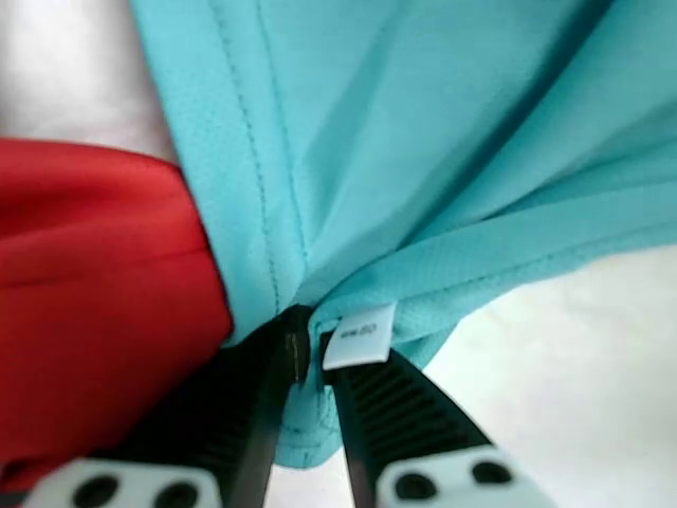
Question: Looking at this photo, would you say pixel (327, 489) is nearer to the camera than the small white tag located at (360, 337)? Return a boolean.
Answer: False

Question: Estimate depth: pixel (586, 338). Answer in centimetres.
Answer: Around 13.2 centimetres.

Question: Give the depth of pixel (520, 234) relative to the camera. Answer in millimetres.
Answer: Around 113 millimetres.

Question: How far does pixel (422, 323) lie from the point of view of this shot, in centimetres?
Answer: Around 11.9 centimetres.

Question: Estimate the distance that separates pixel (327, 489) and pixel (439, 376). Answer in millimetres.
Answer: Around 58 millimetres.

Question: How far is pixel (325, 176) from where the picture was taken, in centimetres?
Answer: Around 11.2 centimetres.

